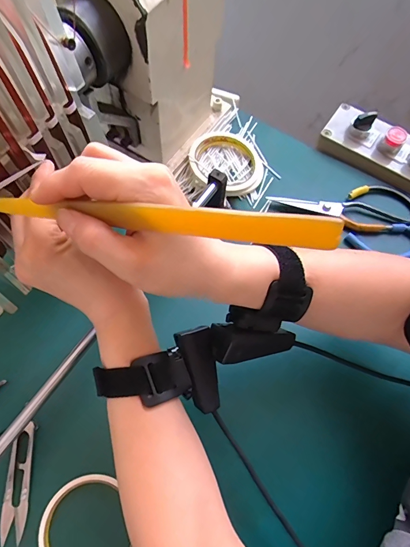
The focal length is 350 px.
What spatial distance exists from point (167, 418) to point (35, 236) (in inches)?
5.91

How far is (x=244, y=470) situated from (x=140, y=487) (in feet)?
0.547

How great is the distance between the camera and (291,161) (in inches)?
19.46

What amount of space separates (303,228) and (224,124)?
0.404 meters

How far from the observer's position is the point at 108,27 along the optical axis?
1.065 ft

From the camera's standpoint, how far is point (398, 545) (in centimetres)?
23.8

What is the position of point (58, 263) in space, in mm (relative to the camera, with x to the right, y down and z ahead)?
(-96, -6, 229)

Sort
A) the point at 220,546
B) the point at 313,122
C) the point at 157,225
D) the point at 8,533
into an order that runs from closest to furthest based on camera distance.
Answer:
the point at 157,225, the point at 220,546, the point at 8,533, the point at 313,122

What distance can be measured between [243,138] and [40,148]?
30.0cm

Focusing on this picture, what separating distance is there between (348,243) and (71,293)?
341 mm

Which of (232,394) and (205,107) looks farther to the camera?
(205,107)

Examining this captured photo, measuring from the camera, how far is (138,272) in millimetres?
197

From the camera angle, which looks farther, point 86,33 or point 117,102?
point 117,102

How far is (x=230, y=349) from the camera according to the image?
0.272m

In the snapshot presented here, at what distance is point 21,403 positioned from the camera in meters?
0.330

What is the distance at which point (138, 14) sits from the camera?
0.298 metres

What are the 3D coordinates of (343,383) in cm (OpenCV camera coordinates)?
(15.6, 12.4, 38.4)

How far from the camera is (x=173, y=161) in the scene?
1.514ft

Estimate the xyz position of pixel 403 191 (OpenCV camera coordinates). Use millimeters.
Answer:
(266, -107, 491)

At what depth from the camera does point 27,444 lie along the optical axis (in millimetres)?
312

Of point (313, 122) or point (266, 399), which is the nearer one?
point (266, 399)

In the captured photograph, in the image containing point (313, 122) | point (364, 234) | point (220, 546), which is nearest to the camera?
point (220, 546)

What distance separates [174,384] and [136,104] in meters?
0.294
